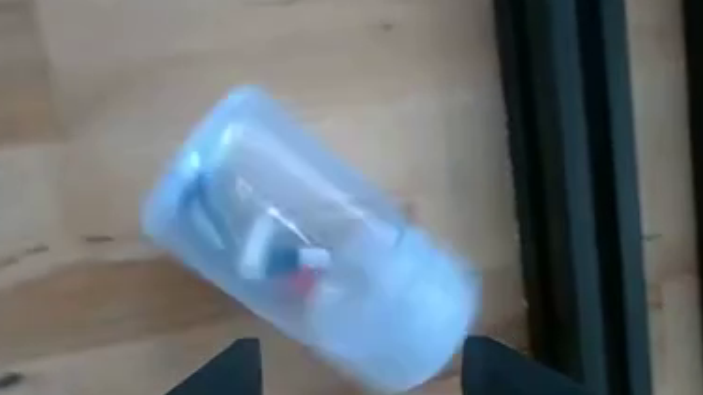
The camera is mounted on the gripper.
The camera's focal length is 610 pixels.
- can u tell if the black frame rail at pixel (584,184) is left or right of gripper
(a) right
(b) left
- a
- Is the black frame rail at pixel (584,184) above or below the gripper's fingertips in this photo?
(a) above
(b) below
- a
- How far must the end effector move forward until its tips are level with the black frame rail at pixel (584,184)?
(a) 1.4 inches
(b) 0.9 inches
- a
